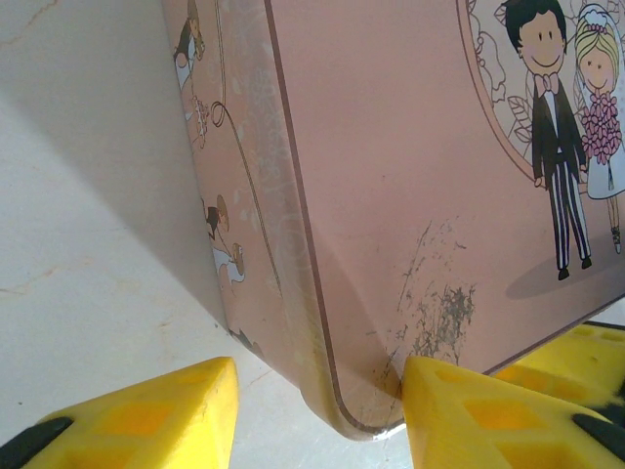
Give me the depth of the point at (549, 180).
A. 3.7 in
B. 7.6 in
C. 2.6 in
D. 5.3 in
D. 5.3 in
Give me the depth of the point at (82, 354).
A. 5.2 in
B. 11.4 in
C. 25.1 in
A. 5.2 in
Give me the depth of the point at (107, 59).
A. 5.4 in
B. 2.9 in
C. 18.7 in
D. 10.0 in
A. 5.4 in
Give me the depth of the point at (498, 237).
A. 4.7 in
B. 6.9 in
A. 4.7 in
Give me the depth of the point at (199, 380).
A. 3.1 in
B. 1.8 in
A. 3.1 in
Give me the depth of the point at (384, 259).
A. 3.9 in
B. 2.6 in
A. 3.9 in
